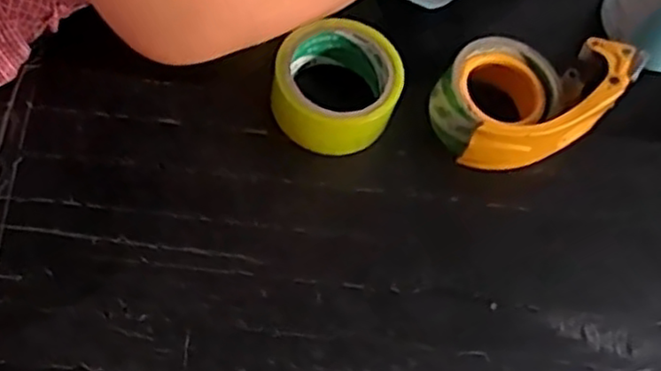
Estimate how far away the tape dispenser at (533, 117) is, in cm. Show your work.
Edge pixels: (430, 94), (625, 92)
True size: about 15.4 cm
Size in pixels = sqrt((625 - 430)^2 + (94 - 92)^2) = 195 px
Focal length: about 700 px
Distance from the camera = focal length * true size / size in pixels = 700 * 15.4 / 195 = 55.3 cm
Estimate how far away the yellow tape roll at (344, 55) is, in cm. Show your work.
Edge pixels: (337, 18), (337, 157)
True size: about 10.9 cm
Size in pixels = 157 - 18 = 139 px
Distance from the camera = focal length * true size / size in pixels = 700 * 10.9 / 139 = 54.9 cm
